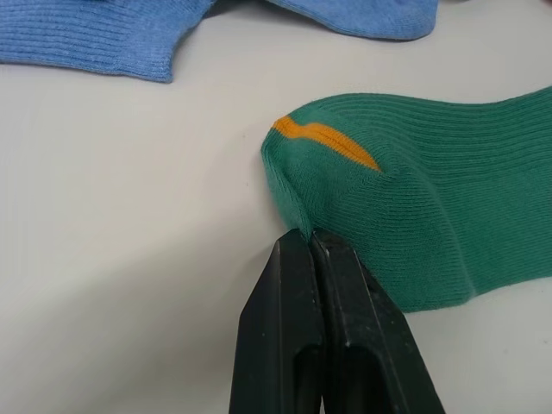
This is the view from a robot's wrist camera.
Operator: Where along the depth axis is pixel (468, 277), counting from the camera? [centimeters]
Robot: 10.7 cm
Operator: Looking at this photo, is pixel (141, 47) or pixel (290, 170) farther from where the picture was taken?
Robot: pixel (141, 47)
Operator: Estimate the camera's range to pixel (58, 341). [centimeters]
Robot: 8.8 cm
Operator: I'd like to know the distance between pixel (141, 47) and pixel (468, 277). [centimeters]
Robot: 14.4 cm
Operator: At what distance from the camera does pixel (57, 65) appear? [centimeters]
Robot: 12.7 cm
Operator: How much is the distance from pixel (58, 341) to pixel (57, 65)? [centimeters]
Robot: 10.0 cm
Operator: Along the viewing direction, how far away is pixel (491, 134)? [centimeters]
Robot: 13.8 cm
